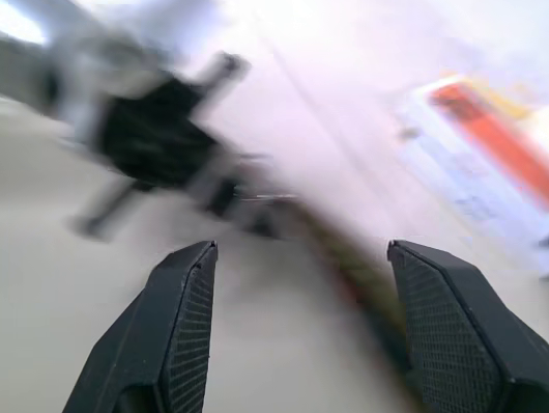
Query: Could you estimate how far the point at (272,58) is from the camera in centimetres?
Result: 44.8 cm
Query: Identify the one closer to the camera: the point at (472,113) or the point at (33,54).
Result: the point at (33,54)
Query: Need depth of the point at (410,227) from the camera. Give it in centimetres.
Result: 37.6 cm
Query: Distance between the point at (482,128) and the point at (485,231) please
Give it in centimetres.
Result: 10.4 cm
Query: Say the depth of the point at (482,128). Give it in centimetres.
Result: 41.3 cm
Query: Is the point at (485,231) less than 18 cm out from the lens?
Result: no
